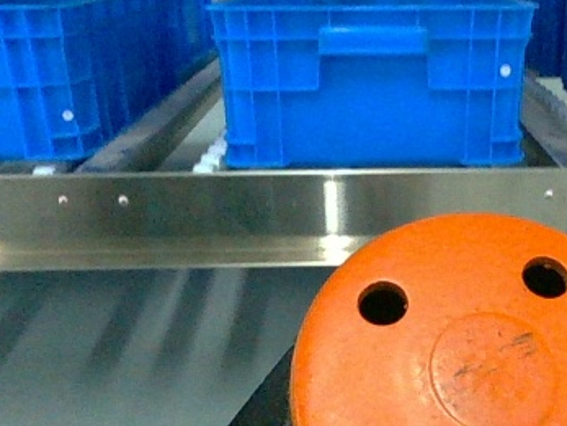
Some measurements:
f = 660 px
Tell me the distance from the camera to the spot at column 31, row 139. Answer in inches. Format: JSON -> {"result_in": 28.7}
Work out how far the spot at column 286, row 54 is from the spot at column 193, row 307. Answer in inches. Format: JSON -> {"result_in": 22.2}
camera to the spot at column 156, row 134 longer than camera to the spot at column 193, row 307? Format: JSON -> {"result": false}
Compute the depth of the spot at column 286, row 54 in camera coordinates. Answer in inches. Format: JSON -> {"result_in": 24.7}
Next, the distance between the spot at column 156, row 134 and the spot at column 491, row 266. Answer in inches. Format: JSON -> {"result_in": 30.7}
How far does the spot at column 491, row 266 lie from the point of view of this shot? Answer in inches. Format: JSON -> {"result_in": 2.8}
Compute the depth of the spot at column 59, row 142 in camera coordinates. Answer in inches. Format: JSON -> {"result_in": 28.9}
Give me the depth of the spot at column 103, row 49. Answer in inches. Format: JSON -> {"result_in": 30.8}
